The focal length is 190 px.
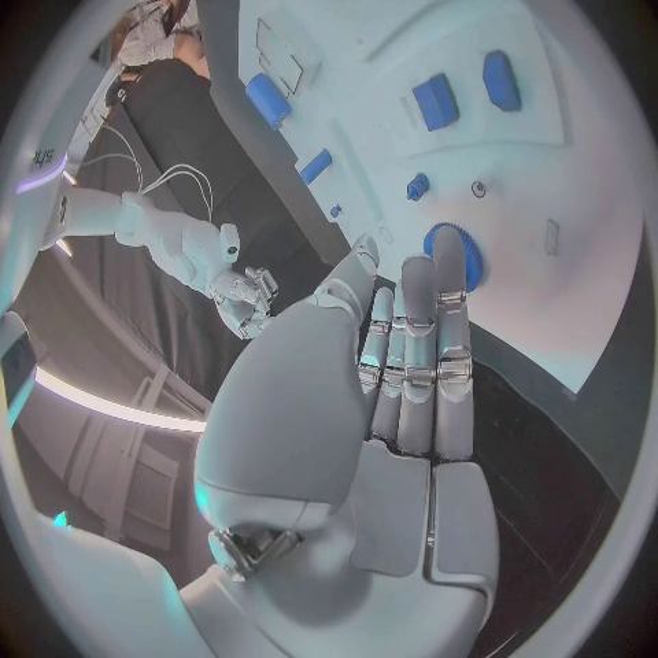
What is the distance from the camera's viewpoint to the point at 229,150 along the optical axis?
3.002 ft

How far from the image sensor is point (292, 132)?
217 millimetres

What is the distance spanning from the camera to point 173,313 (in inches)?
40.30

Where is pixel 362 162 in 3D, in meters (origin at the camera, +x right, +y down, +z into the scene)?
(0.032, -0.141, 0.162)

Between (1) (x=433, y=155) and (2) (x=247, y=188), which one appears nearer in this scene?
(1) (x=433, y=155)

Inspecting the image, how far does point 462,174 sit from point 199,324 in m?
1.452

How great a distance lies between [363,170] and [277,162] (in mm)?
333

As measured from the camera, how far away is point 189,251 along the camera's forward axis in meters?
0.292

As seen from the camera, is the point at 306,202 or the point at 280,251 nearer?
the point at 306,202

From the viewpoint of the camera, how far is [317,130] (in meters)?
0.176

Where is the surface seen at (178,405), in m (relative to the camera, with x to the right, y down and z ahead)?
(-2.194, 0.856, 2.039)

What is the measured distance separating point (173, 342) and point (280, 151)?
1349mm

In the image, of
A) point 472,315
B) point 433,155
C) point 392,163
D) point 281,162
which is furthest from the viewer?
point 281,162

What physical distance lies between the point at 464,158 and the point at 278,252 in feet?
4.048

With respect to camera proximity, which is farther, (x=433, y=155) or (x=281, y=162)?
(x=281, y=162)

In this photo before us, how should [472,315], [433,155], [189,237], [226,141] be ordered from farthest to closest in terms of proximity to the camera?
1. [226,141]
2. [189,237]
3. [472,315]
4. [433,155]

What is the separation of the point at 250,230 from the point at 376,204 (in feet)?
3.686

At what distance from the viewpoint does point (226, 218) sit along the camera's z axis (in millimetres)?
1009

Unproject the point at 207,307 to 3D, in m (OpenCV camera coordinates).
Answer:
(-0.843, -0.125, 1.089)

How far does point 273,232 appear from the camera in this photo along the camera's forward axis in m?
1.125

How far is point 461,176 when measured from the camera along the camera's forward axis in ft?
0.304

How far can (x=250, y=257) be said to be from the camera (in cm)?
110.4

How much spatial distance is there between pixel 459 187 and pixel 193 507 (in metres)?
2.042
